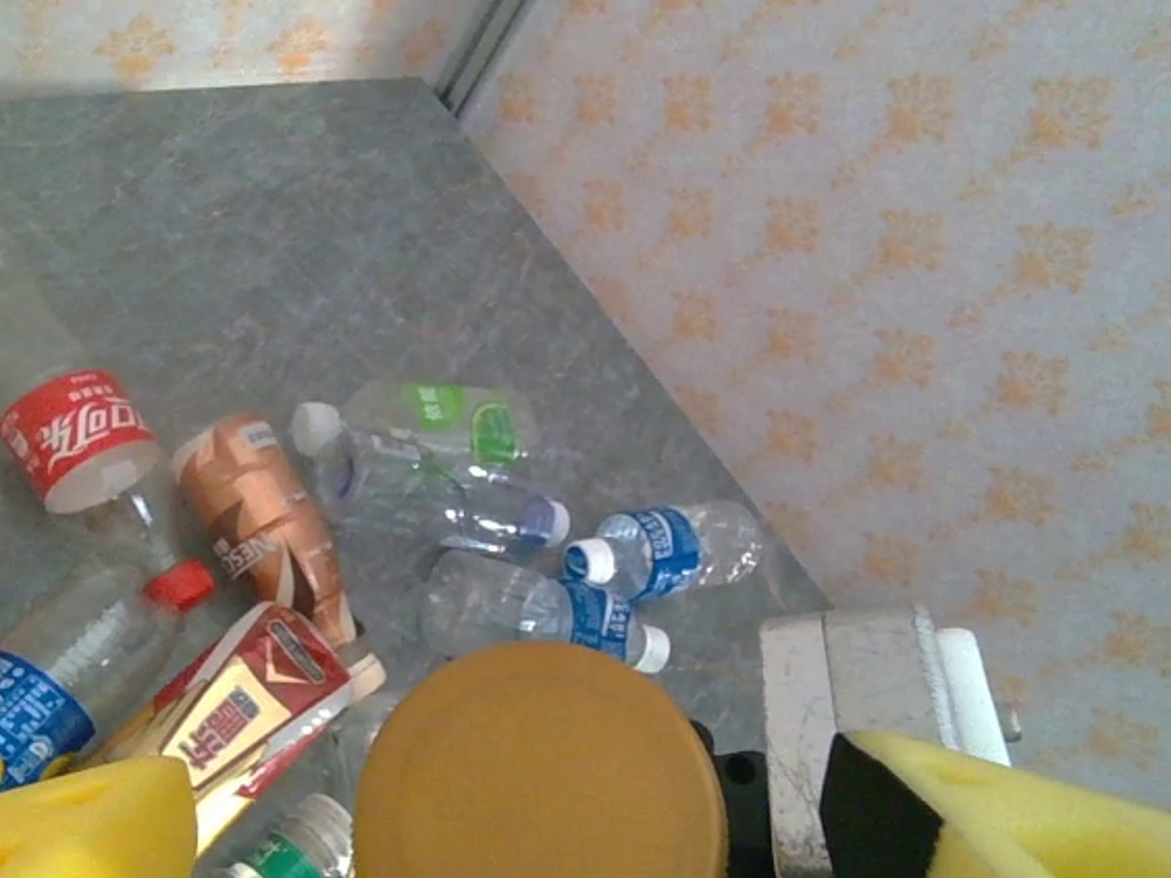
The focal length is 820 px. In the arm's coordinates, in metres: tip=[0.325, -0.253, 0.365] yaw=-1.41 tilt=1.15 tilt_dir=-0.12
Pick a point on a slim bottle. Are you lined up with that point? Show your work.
Slim bottle: pixel (69, 675)
Going straight down, the gripper lands at: (499, 775)
Gap right in the image ≈ -0.038 m
Gap up in the image ≈ 0.101 m
Image right, in the arm's axes = (cos(yaw), sin(yaw)) = (cos(-1.41), sin(-1.41)) = (0.160, -0.987)
Image up, in the arm's axes = (-sin(yaw), cos(yaw)) = (0.987, 0.160)
Move = gap right × image right + gap up × image up = -0.038 × (0.160, -0.987) + 0.101 × (0.987, 0.160) = (0.094, 0.054) m
Target = tip + move = (0.325, -0.253) + (0.094, 0.054) = (0.419, -0.199) m
Distance to move = √(0.094² + 0.054²) = 0.108 m
Lined up (within 0.02 m)? 0.108 ≥ 0.02, so no
